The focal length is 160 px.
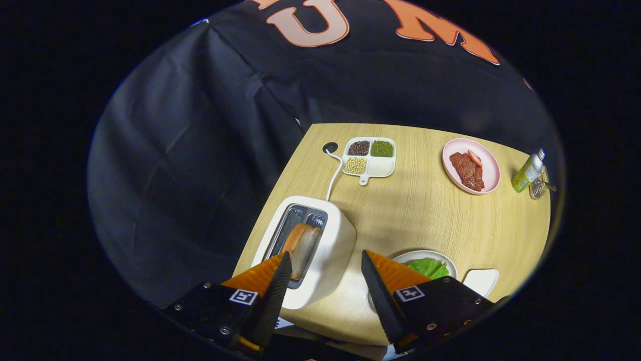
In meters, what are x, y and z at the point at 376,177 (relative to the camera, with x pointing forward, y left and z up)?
(0.434, -0.142, 0.029)

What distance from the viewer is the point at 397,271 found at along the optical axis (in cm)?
9.5

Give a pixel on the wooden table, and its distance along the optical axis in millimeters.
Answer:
(425, 221), 326 millimeters

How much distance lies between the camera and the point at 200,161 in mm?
571

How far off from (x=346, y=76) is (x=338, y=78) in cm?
4.8

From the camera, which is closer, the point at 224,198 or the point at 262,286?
the point at 262,286

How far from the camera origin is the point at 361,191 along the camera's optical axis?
42.8 cm

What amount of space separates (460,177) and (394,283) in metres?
0.415

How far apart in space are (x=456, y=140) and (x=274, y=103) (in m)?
0.835

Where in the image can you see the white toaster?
(327, 245)

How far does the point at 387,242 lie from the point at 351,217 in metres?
0.114

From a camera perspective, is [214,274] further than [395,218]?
Yes

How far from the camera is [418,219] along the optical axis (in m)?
0.336

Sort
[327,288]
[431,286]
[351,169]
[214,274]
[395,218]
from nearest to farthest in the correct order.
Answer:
1. [431,286]
2. [327,288]
3. [395,218]
4. [351,169]
5. [214,274]

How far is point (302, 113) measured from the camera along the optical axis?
84.8 cm

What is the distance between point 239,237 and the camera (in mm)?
771

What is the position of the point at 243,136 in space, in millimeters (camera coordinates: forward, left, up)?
(745, 424, 304)

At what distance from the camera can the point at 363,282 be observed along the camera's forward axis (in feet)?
0.977

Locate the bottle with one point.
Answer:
[528, 171]

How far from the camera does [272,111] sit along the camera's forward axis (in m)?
0.750
